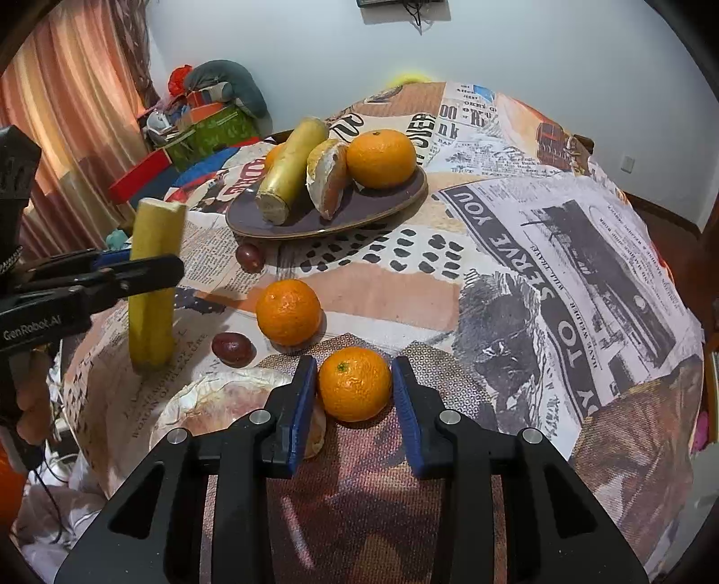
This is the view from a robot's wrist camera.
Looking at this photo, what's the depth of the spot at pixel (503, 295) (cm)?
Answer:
14.8 centimetres.
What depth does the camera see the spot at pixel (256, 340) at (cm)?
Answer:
16.5 centimetres.
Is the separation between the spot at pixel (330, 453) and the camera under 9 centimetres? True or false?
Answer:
false
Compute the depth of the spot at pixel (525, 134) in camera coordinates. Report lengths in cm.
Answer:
Its depth is about 35.0 centimetres.
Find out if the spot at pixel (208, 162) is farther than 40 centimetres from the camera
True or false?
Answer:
true
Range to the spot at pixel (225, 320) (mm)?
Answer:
Its depth is about 181 millimetres.
